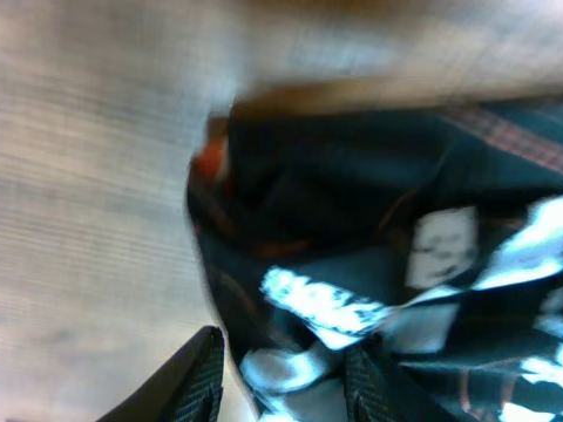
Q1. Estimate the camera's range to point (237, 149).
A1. 7.8 cm.

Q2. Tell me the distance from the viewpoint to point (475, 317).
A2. 8.8 cm.

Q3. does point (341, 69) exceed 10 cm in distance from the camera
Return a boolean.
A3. False

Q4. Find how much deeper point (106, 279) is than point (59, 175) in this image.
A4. 3.2 cm.

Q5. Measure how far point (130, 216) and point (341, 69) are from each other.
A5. 6.8 cm.

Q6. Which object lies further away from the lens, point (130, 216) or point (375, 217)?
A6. Point (130, 216).

